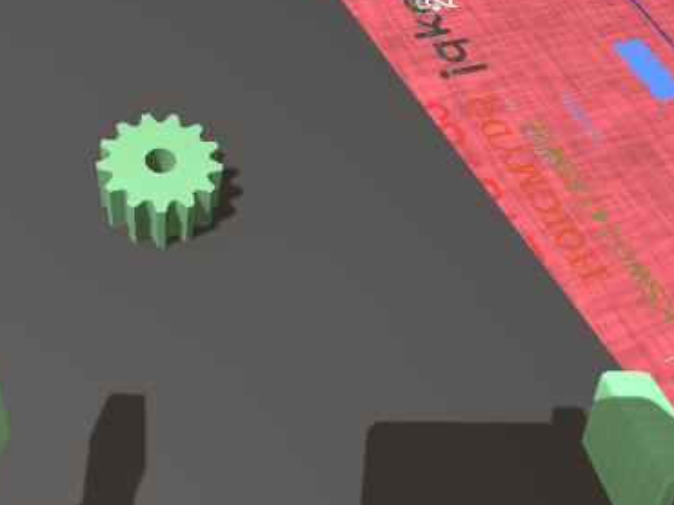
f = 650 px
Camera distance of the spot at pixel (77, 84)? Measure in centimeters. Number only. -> 21.0
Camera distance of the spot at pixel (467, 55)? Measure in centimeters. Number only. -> 26.2
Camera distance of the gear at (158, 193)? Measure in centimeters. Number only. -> 17.5
